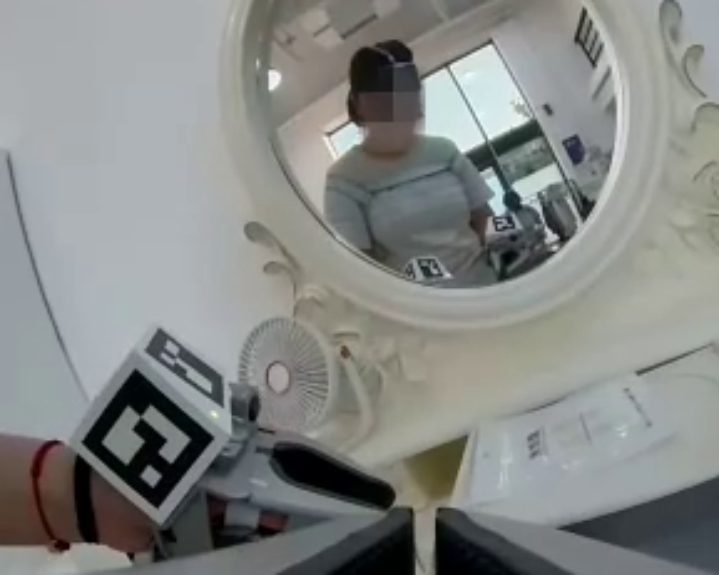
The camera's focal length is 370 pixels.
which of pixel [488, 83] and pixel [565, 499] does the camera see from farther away pixel [488, 83]
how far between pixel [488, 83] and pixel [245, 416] 462 millimeters
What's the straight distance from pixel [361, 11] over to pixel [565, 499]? 616 millimeters
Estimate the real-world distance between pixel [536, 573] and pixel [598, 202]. 427 millimeters
